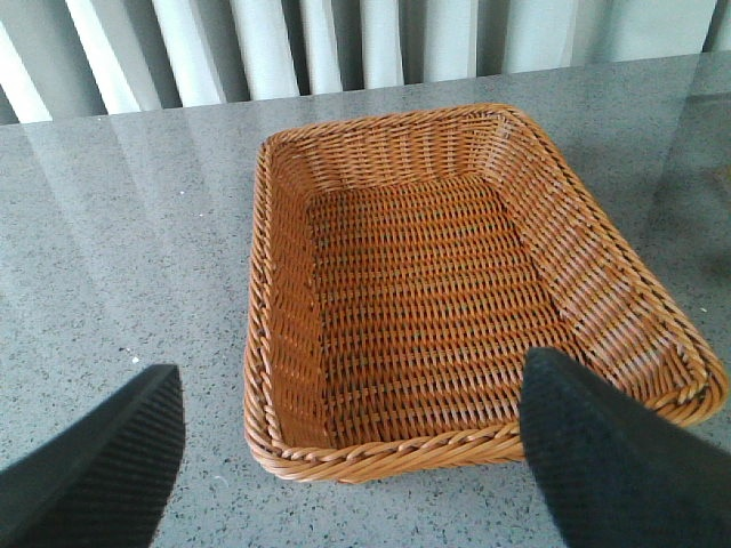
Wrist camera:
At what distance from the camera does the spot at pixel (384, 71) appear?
approximately 71.4 cm
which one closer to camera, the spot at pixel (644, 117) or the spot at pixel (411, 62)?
the spot at pixel (644, 117)
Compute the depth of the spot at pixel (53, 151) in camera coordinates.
approximately 63.8 cm
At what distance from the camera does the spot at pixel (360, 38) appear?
approximately 70.2 cm
